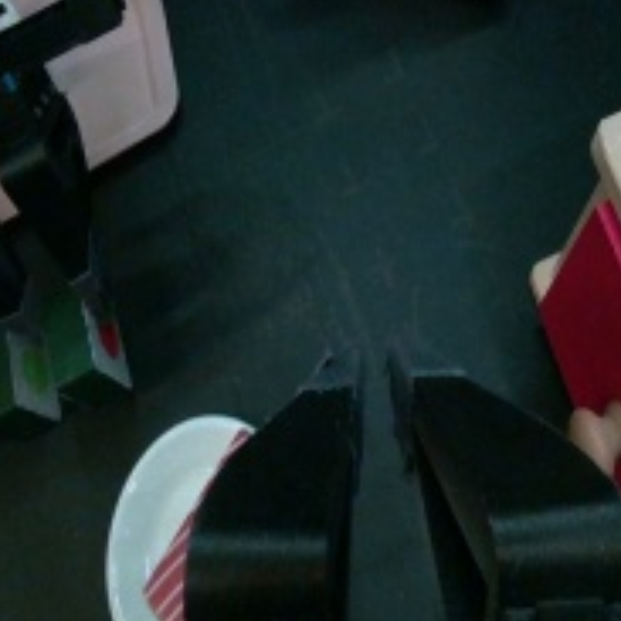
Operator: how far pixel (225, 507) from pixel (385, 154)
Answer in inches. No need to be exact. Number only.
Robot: 10
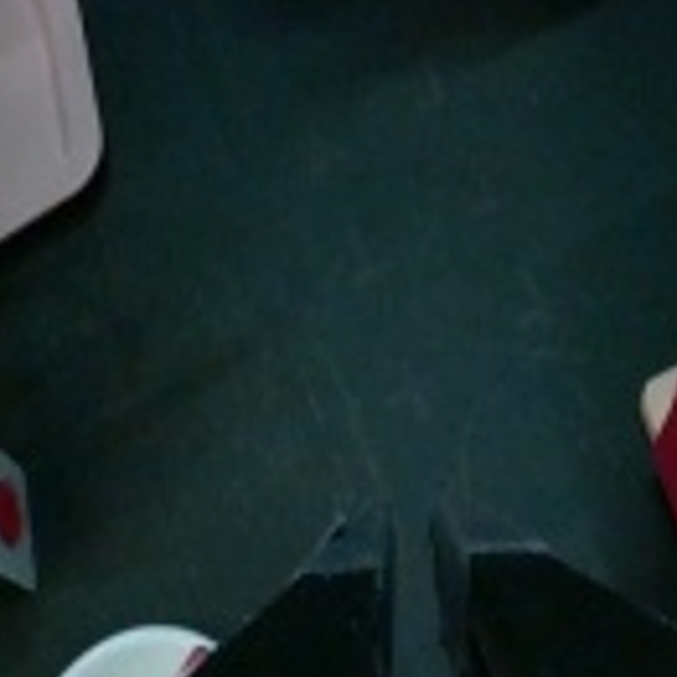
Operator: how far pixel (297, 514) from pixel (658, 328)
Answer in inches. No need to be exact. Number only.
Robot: 5
